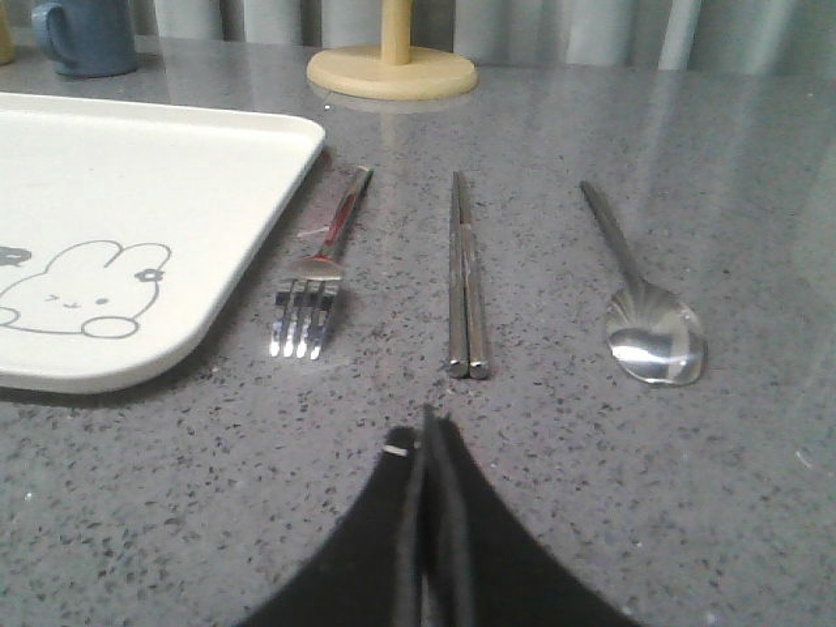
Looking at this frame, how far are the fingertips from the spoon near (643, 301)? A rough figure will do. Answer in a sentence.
The spoon near (643, 301) is located 182 millimetres from the end effector's fingertips.
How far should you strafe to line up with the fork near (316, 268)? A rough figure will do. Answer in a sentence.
Laterally, the fork near (316, 268) lies away from the gripper tips by 43 millimetres left.
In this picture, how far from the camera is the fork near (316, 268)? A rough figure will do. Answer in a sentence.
The fork near (316, 268) has a depth from the camera of 255 millimetres.
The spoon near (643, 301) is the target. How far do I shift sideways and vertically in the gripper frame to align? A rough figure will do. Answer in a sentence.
Aligning the claw with the spoon near (643, 301) in gripper coordinates takes 92 millimetres right and 25 millimetres down.
